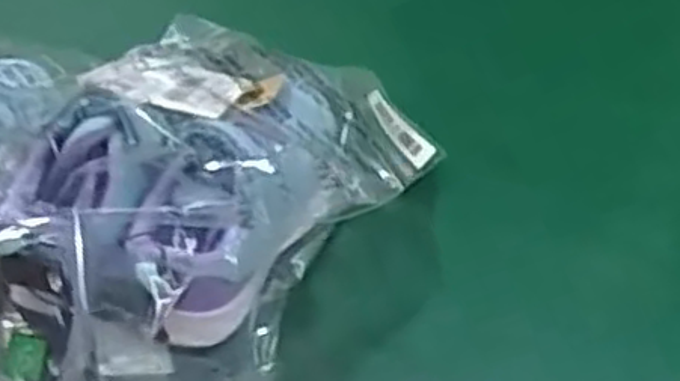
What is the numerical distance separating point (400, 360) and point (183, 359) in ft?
0.36

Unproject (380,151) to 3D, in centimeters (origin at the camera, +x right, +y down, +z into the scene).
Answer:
(2.3, -2.2, 56.1)

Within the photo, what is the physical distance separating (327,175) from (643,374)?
190 mm

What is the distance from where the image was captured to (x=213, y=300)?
0.50 metres

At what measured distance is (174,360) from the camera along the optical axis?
0.49 meters

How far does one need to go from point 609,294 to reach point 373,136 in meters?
0.15

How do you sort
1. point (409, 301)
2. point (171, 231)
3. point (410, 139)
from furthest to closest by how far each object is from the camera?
1. point (410, 139)
2. point (409, 301)
3. point (171, 231)

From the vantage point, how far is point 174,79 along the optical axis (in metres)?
0.56

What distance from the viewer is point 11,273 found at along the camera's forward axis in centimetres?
47.4

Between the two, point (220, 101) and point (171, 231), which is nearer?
point (171, 231)

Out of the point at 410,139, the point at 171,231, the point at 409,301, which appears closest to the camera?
the point at 171,231

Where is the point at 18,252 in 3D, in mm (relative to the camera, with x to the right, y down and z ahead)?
(-154, 30, 473)

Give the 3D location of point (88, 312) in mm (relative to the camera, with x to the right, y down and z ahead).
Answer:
(-122, 59, 478)

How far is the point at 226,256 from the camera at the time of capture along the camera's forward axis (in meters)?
0.48

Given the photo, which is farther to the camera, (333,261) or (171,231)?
(333,261)

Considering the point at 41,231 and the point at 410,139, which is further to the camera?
the point at 410,139

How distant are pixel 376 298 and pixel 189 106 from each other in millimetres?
147

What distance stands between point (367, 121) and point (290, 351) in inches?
5.48

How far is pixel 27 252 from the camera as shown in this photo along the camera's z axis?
473 mm

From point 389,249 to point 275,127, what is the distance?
0.09 meters

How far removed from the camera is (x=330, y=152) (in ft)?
1.75

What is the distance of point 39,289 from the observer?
1.559ft

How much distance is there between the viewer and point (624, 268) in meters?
0.55
